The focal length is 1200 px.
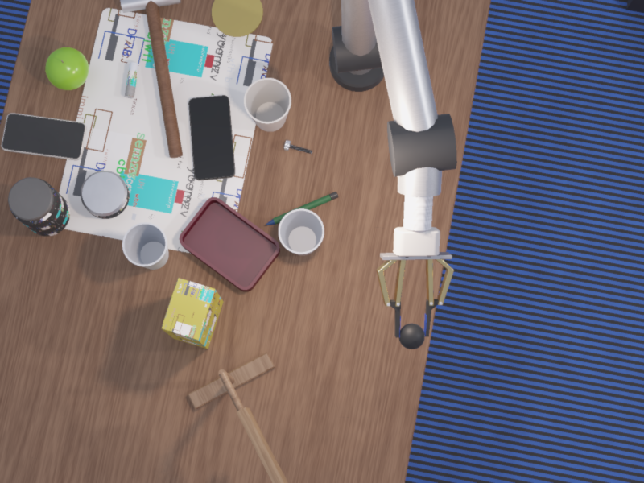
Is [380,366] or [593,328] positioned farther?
[593,328]

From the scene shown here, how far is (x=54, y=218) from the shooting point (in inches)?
83.02

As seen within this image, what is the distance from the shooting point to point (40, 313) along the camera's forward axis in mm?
2172

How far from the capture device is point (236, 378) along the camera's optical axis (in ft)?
7.013

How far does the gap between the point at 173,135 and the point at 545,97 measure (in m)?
1.259

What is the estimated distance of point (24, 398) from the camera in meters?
2.145

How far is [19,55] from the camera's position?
2.261 m

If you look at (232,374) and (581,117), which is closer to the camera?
(232,374)

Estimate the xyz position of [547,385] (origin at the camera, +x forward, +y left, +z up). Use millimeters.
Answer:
(2979, -560, -359)

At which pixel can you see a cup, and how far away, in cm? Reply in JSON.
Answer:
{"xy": [301, 232], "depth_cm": 219.3}

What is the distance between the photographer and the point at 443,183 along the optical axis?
2.212 m

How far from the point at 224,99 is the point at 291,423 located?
0.610 meters

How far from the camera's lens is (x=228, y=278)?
2153 millimetres

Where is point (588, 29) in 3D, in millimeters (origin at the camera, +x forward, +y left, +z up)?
(3145, -697, 556)

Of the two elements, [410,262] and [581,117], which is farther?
[581,117]

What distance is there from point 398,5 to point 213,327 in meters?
0.740

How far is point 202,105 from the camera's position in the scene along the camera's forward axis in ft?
7.319

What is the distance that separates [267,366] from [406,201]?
0.517 m

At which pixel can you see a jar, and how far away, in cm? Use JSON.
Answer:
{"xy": [39, 206], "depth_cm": 206.3}
